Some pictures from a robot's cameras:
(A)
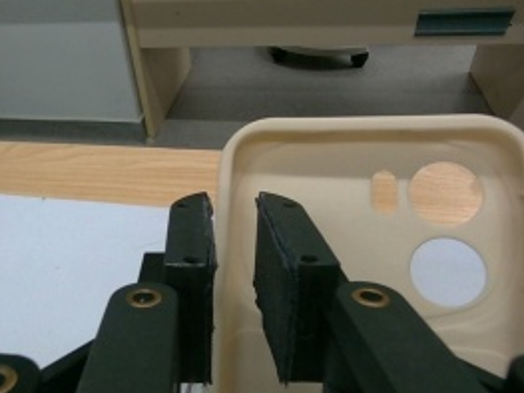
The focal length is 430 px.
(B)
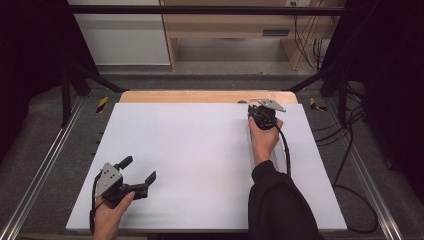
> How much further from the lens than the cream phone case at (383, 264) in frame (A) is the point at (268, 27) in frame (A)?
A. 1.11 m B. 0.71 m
A
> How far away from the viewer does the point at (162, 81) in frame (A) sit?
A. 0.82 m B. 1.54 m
B
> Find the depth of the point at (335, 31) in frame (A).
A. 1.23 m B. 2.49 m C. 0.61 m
A
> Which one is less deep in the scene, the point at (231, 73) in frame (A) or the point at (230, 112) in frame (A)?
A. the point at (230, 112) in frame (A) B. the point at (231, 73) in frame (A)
A
